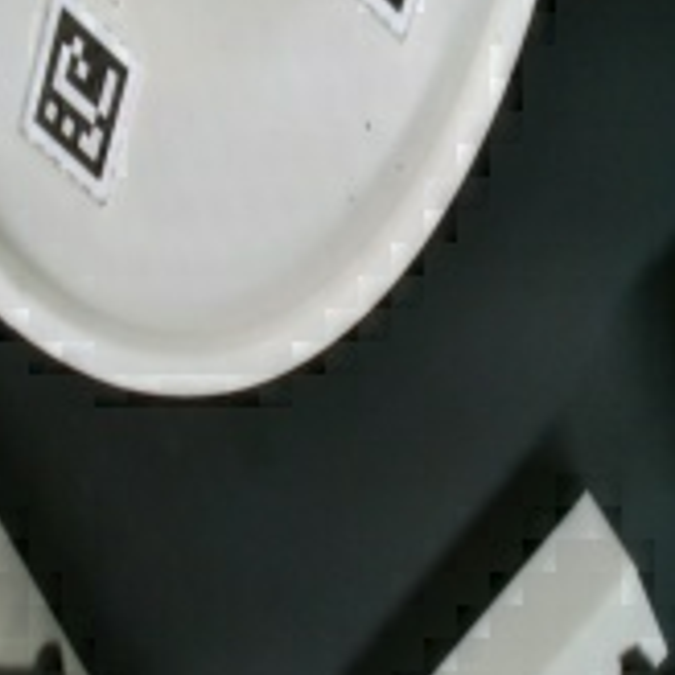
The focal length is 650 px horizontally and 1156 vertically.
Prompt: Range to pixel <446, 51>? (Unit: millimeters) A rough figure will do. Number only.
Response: 185

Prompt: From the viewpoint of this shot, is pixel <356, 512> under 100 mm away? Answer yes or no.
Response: No.

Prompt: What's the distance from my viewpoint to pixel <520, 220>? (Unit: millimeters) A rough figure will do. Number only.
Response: 198

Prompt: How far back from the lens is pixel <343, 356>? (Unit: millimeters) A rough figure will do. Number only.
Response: 200

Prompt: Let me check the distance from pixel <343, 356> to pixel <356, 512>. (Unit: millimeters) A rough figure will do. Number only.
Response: 30

